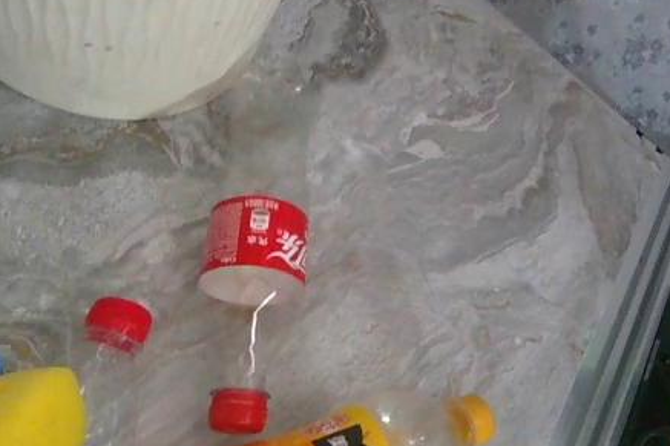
Would a sideways shift to the camera's right take the gripper away from or toward the red label at (255, 247)?
[a] toward [b] away from
[b] away from
From the camera's perspective, if the gripper moves sideways to knock the red label at (255, 247) aside, is the gripper side farthest from the red label at (255, 247) its right or left?
[a] left [b] right
[b] right
